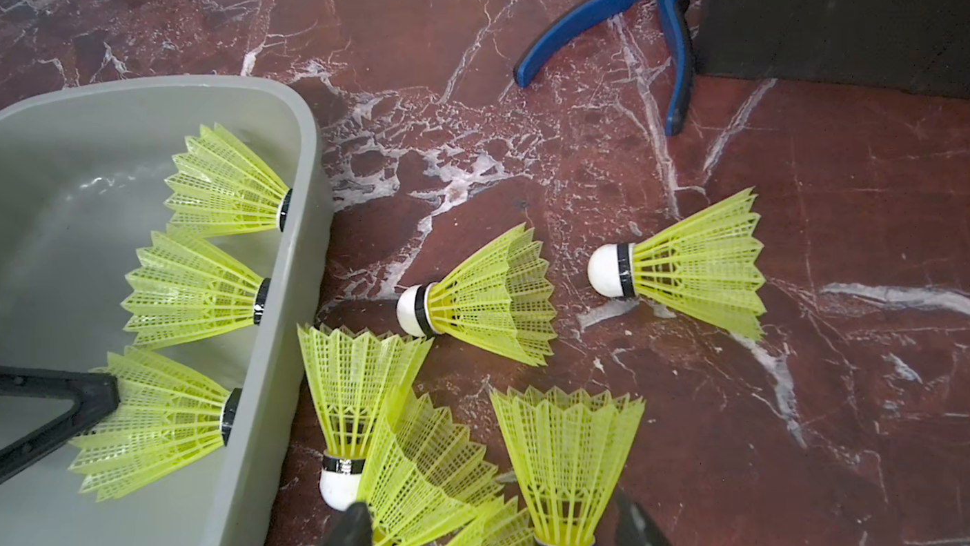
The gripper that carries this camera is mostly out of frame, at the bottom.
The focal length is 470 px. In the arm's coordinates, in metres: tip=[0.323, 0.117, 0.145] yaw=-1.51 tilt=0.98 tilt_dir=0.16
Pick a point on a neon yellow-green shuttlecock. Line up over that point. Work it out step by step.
Neon yellow-green shuttlecock: pixel (232, 198)
Going straight down, the gripper lands at: (530, 532)
Gap right in the picture ~ -0.165 m
Gap up in the picture ~ 0.154 m
Picture right, in the arm's axes = (cos(yaw), sin(yaw)) = (cos(-1.51), sin(-1.51)) = (0.061, -0.998)
Picture up, in the arm's axes = (-sin(yaw), cos(yaw)) = (0.998, 0.061)
Move = gap right * picture right + gap up * picture up = -0.165 * (0.061, -0.998) + 0.154 * (0.998, 0.061) = (0.144, 0.174) m
Target = tip + move = (0.323, 0.117) + (0.144, 0.174) = (0.467, 0.291) m
Distance to move = sqrt(0.144**2 + 0.174**2) = 0.226 m
Lined up before moving (within 0.02 m)? 0.226 >= 0.02, so no
